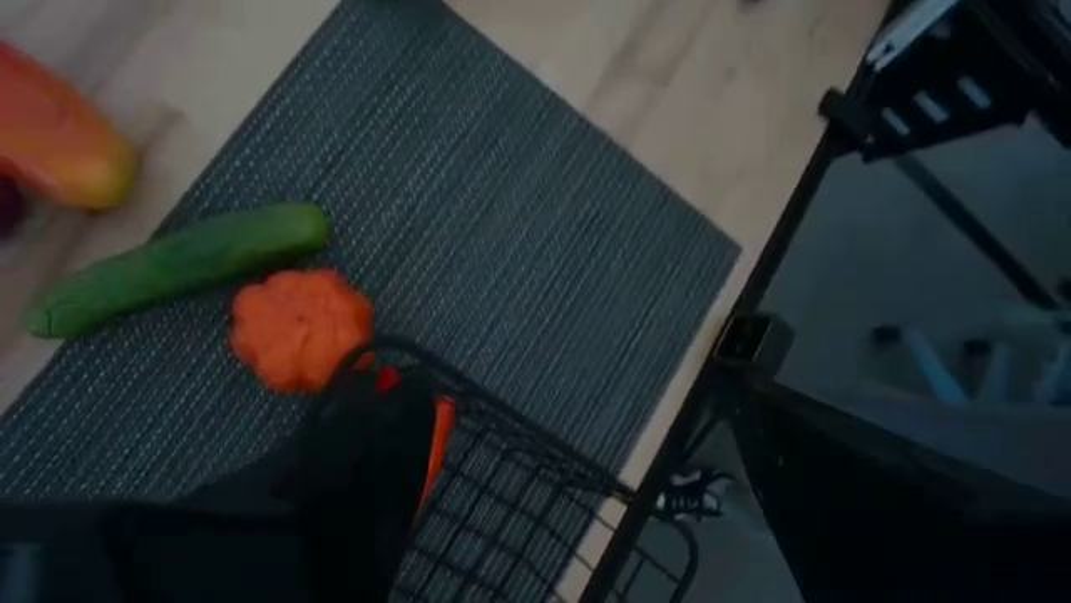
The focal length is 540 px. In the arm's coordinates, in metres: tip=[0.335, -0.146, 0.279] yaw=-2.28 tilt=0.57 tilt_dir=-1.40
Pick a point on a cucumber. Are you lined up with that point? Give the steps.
Cucumber: pixel (176, 267)
Going straight down, the gripper lands at: (402, 365)
Gap right in the picture ≈ -0.130 m
Gap up in the picture ≈ 0.057 m
Picture right, in the arm's axes = (cos(yaw), sin(yaw)) = (cos(-2.28), sin(-2.28)) = (-0.651, -0.759)
Picture up, in the arm's axes = (-sin(yaw), cos(yaw)) = (0.759, -0.651)
Move = gap right × picture right + gap up × picture up = -0.130 × (-0.651, -0.759) + 0.057 × (0.759, -0.651) = (0.128, 0.062) m
Goal = tip + move = (0.335, -0.146) + (0.128, 0.062) = (0.463, -0.084) m
Distance to move = √(0.128² + 0.062²) = 0.142 m
Lined up (within 0.02 m)? 0.142 ≥ 0.02, so no
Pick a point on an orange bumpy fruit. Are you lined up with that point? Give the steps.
Orange bumpy fruit: pixel (300, 329)
Going straight down, the gripper lands at: (402, 365)
Gap right in the picture ≈ -0.064 m
Gap up in the picture ≈ 0.022 m
Picture right, in the arm's axes = (cos(yaw), sin(yaw)) = (cos(-2.28), sin(-2.28)) = (-0.651, -0.759)
Picture up, in the arm's axes = (-sin(yaw), cos(yaw)) = (0.759, -0.651)
Move = gap right × picture right + gap up × picture up = -0.064 × (-0.651, -0.759) + 0.022 × (0.759, -0.651) = (0.058, 0.034) m
Goal = tip + move = (0.335, -0.146) + (0.058, 0.034) = (0.393, -0.112) m
Distance to move = √(0.058² + 0.034²) = 0.067 m
Lined up (within 0.02 m)? 0.067 ≥ 0.02, so no
